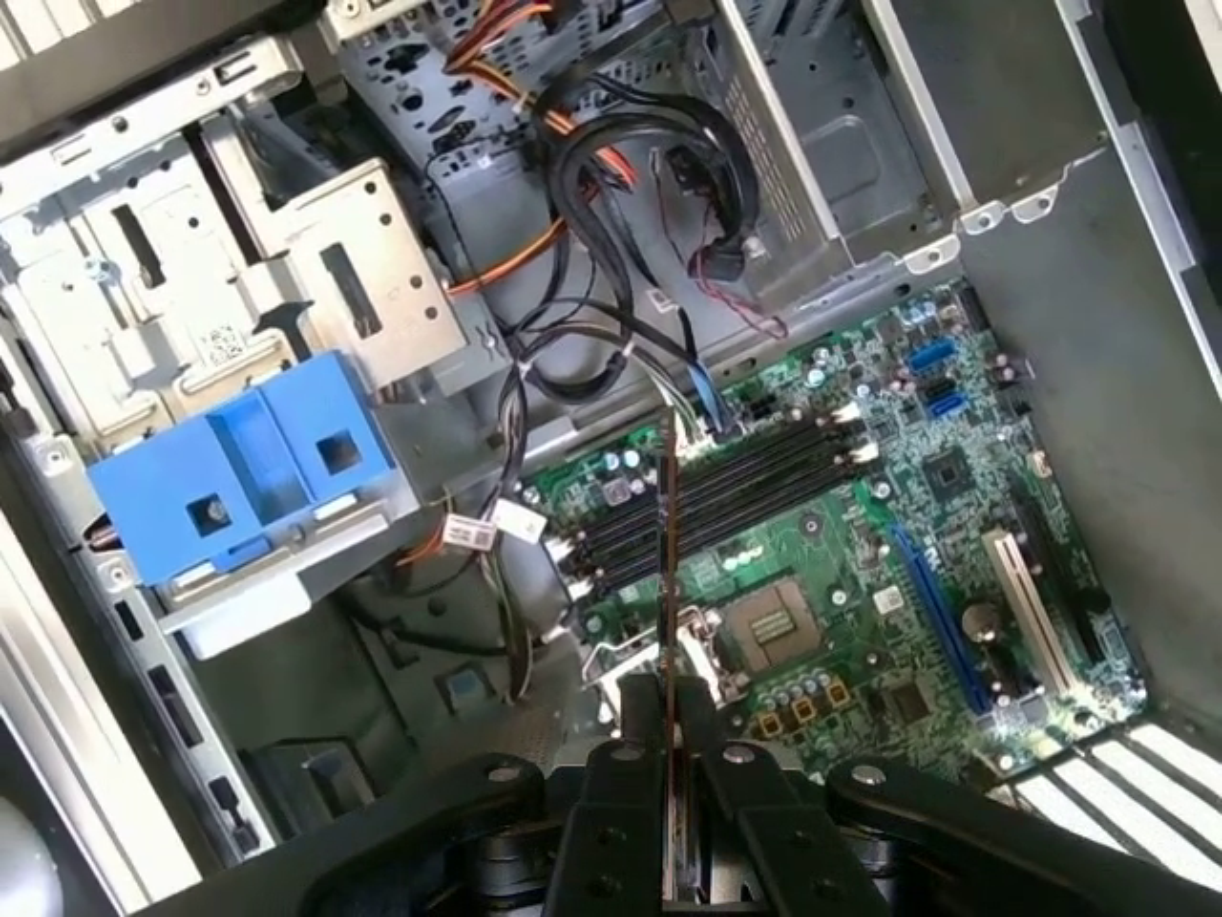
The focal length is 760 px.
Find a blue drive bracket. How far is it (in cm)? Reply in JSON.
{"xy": [210, 488], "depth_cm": 21.8}
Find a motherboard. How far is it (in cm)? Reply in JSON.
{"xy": [892, 597], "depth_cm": 37.7}
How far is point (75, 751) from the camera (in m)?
0.404
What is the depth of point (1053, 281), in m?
0.308
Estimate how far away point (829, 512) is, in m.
0.373
